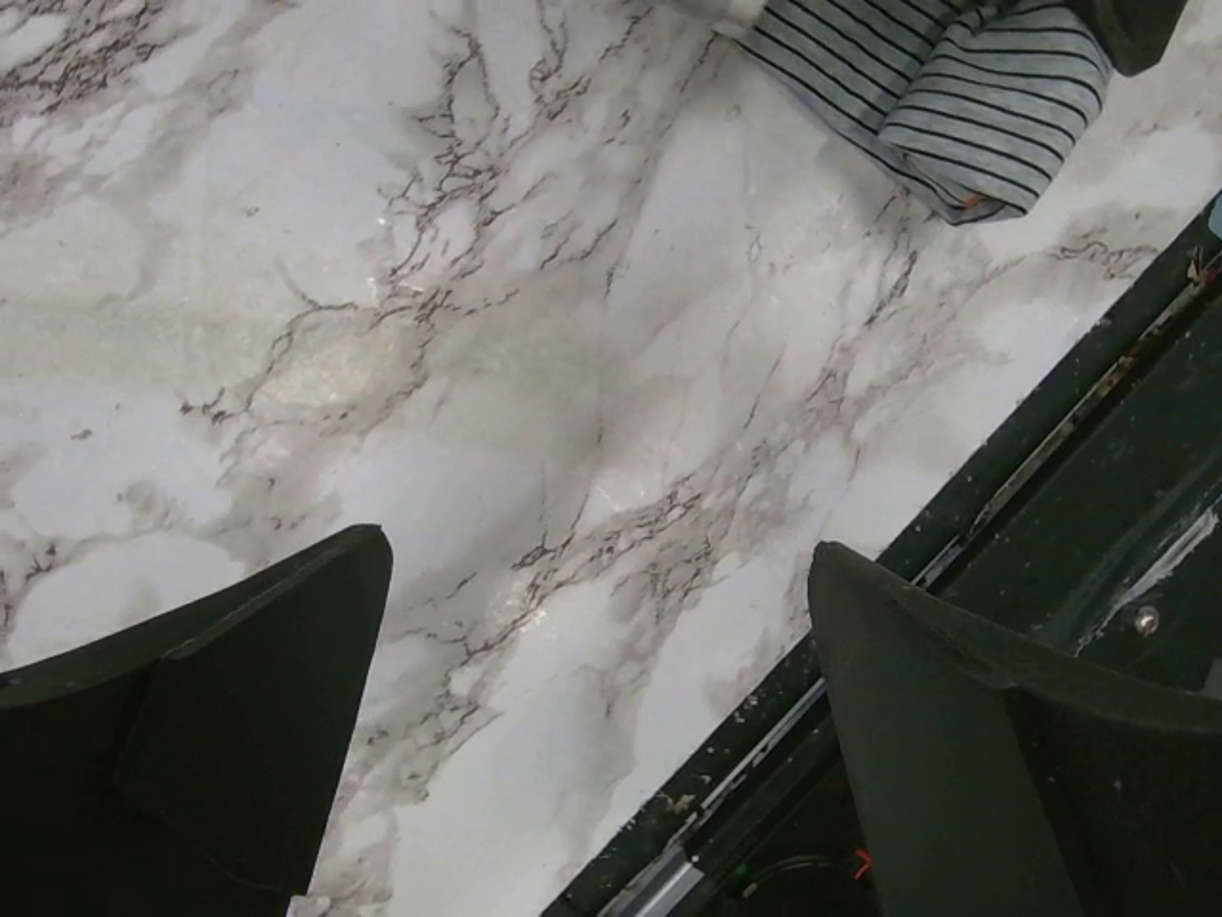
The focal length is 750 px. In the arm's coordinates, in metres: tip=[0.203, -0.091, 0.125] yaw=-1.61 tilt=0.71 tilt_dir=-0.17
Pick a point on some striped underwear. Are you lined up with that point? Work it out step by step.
Striped underwear: pixel (969, 96)
Going straight down, the gripper lands at: (560, 466)
Error right in the image ≈ 0.123 m
Error up in the image ≈ 0.116 m
Image right, in the arm's axes = (cos(yaw), sin(yaw)) = (cos(-1.61), sin(-1.61)) = (-0.039, -0.999)
Image up, in the arm's axes = (-sin(yaw), cos(yaw)) = (0.999, -0.039)
Move = error right * image right + error up * image up = 0.123 * (-0.039, -0.999) + 0.116 * (0.999, -0.039) = (0.111, -0.127) m
Goal = tip + move = (0.203, -0.091) + (0.111, -0.127) = (0.314, -0.218) m
Length of the move = sqrt(0.111^2 + (-0.127)^2) = 0.169 m
Lined up (within 0.02 m)? 0.169 >= 0.02, so no
